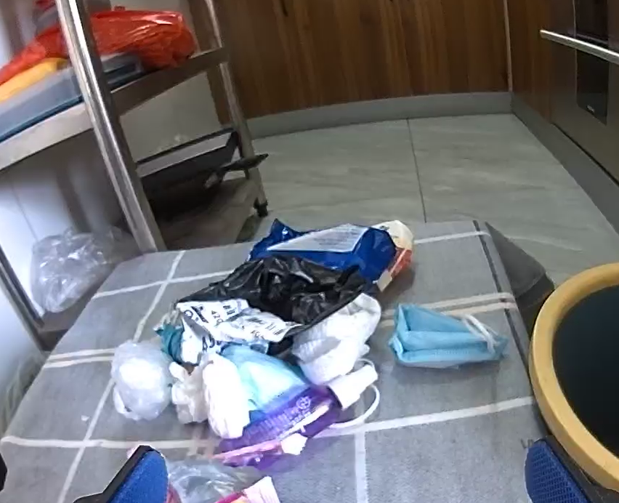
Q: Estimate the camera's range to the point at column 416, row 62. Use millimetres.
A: 1609 mm.
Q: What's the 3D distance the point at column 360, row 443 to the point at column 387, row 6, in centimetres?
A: 164.5 cm.
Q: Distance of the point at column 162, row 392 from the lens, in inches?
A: 13.3 in.
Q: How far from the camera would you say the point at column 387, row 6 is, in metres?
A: 1.512 m.
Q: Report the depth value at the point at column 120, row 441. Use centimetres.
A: 33.5 cm.
